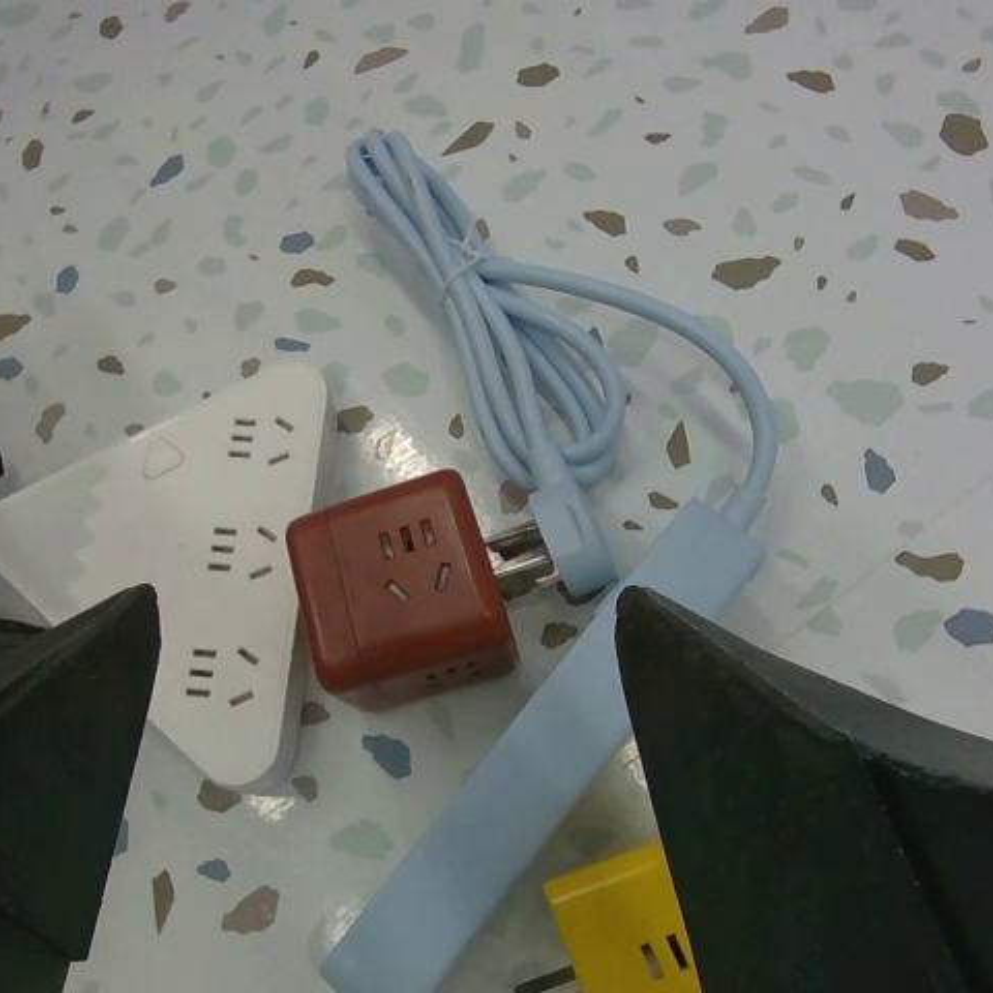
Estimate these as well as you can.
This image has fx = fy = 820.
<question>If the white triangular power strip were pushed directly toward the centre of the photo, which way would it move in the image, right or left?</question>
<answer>Right</answer>
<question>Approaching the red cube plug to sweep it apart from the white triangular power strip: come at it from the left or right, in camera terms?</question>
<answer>Left</answer>
